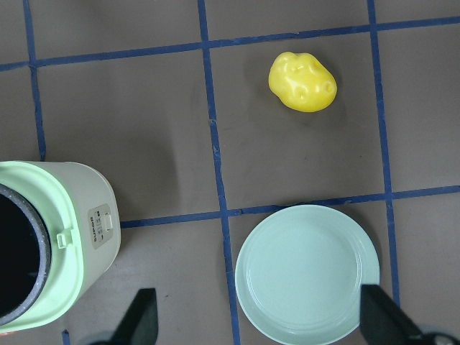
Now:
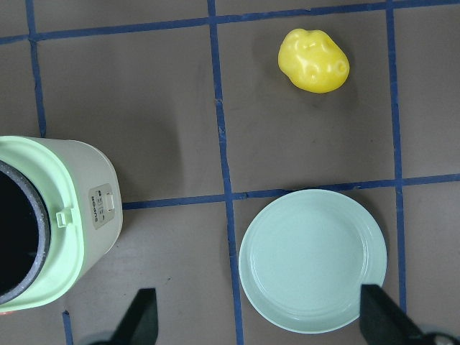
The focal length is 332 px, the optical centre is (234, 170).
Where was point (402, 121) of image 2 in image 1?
[389, 137]
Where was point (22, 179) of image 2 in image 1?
[24, 202]
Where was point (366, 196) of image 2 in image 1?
[357, 210]
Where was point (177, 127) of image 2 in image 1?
[173, 147]
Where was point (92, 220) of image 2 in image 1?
[91, 240]
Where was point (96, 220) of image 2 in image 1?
[95, 240]
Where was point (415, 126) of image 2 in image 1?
[402, 141]
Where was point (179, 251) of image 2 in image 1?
[176, 268]
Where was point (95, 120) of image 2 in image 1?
[93, 142]
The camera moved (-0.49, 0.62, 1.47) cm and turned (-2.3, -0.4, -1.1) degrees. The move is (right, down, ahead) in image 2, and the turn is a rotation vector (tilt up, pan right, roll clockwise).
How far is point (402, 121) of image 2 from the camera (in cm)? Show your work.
In image 1: (389, 137)
Lens distortion: small
Without the rotation = (389, 137) rotated by (2.3, 0.4, 1.1) degrees = (393, 126)
Disparity in x = 393 − 402 = -9 px, too small to triangulate
Estimated depth ≈ 46.0 cm
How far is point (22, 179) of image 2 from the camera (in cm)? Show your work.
In image 1: (24, 202)
Lens distortion: small
Without the rotation = (24, 202) rotated by (2.3, 0.4, 1.1) degrees = (27, 185)
Disparity in y = 185 − 179 = 6 px, too small to triangulate
Estimated depth ≈ 28.7 cm
